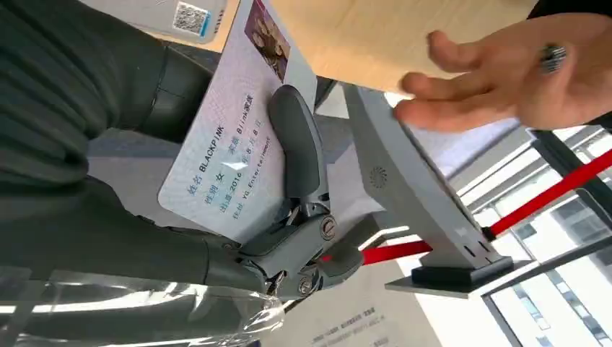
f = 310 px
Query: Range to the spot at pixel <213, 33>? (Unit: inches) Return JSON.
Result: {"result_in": 10.2}
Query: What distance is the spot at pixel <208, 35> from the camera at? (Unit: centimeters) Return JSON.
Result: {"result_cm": 25.8}
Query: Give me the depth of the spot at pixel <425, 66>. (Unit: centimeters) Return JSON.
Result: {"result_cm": 44.4}
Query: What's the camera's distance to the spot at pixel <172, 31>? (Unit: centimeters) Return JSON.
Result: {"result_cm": 24.3}
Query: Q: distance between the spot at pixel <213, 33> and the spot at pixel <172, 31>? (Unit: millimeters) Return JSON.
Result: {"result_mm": 32}
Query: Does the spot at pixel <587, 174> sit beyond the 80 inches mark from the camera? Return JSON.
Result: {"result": false}
